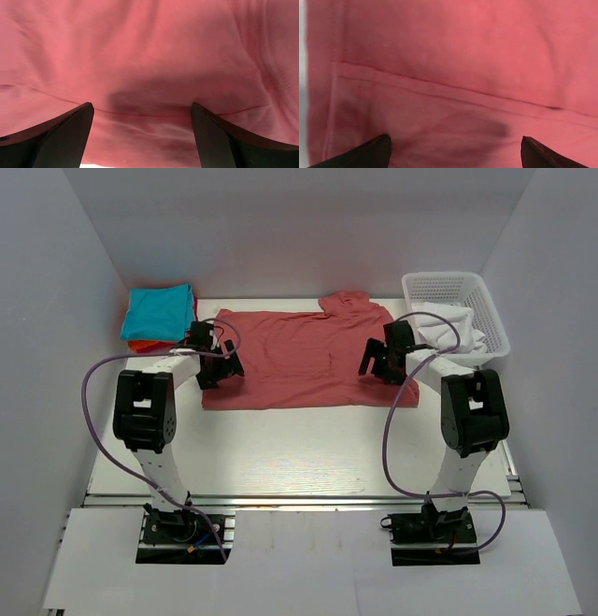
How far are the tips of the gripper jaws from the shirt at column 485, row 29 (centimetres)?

7.1 centimetres

